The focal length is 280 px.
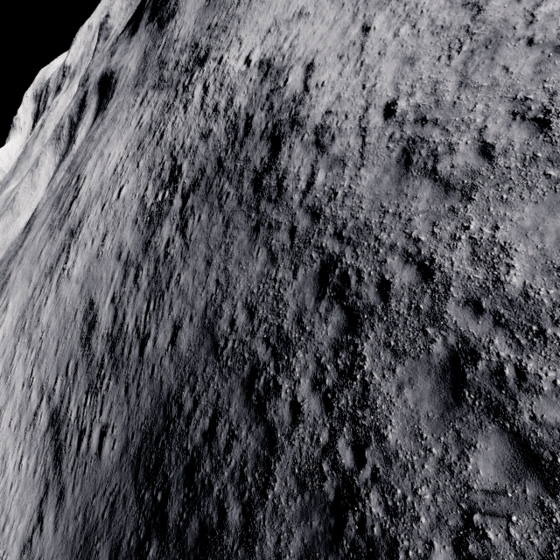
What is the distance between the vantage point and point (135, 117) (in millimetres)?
33250

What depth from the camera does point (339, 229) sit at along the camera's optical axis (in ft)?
28.9

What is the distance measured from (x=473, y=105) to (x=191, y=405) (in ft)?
43.7

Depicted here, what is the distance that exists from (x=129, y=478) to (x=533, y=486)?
571 inches

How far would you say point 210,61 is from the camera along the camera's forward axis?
931 inches

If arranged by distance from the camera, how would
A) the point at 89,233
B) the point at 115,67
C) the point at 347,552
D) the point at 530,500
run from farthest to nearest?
the point at 115,67 > the point at 89,233 > the point at 347,552 > the point at 530,500

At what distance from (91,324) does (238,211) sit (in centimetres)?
1509

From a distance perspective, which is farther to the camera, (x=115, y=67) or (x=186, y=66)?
(x=115, y=67)

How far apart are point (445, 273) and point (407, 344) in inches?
73.1

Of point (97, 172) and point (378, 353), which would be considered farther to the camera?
point (97, 172)

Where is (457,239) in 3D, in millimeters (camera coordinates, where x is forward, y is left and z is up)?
(6543, -4140, 951)

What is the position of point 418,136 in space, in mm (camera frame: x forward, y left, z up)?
(8203, -4063, 4217)

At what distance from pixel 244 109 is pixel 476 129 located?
1274 centimetres

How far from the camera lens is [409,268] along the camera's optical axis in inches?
276

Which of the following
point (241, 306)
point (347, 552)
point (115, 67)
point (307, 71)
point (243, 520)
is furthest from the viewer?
point (115, 67)

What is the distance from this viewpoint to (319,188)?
9961mm

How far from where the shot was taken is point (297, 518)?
22.6 ft

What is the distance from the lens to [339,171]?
9664mm

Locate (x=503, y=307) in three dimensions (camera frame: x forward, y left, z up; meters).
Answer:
(5.56, -4.44, -0.55)

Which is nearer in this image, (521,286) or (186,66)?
(521,286)

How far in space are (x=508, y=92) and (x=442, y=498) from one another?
9410mm

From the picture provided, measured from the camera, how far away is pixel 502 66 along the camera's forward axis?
7441mm

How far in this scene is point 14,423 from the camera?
24.0 m
